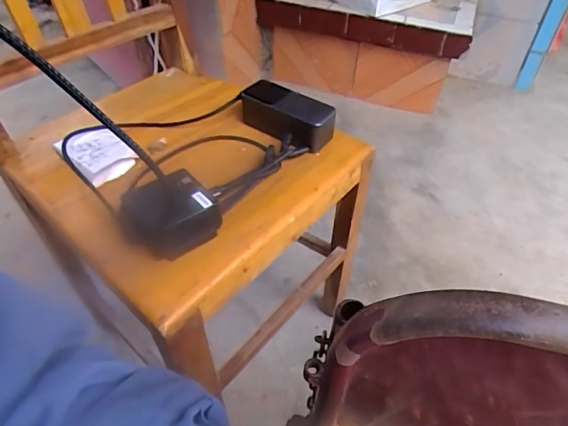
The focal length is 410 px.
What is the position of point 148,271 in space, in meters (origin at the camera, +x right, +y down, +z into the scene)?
(-0.142, 0.062, 0.446)

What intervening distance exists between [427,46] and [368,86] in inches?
9.70

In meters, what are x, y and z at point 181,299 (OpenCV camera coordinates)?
(-0.102, 0.087, 0.419)

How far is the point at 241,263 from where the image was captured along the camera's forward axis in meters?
0.46

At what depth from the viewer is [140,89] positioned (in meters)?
0.72

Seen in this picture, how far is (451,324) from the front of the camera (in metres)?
0.16

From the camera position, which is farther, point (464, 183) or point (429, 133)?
point (429, 133)

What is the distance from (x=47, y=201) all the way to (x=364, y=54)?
3.730 feet

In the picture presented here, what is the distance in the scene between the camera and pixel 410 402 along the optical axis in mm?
331

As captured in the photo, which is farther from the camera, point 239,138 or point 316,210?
point 239,138

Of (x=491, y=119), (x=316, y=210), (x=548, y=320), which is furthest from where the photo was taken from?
(x=491, y=119)

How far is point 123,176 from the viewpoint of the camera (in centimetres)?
54.9

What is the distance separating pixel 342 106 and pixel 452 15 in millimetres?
446

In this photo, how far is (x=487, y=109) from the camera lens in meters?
1.42

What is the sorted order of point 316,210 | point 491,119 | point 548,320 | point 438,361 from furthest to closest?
1. point 491,119
2. point 316,210
3. point 438,361
4. point 548,320

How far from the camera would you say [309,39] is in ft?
4.66

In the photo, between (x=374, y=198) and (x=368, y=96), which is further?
(x=368, y=96)

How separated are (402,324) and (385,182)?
1.10 metres

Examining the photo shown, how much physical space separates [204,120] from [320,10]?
2.938ft

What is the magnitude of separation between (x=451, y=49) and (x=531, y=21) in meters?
0.41

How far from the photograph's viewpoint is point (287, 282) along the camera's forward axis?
93.8 centimetres

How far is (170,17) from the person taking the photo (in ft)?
2.20

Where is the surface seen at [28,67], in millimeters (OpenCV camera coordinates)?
(-316, -181, 552)
